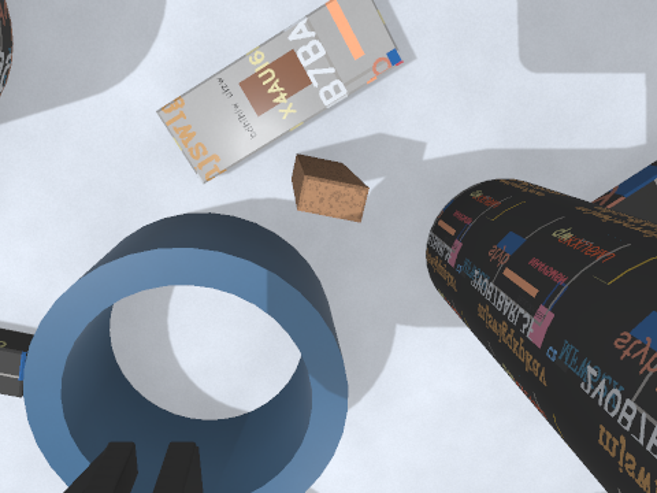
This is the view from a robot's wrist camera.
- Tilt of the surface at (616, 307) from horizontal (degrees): 90
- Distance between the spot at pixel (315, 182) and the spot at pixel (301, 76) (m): 0.05
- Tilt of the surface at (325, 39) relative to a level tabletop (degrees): 0
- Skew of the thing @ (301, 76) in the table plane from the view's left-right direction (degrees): 30
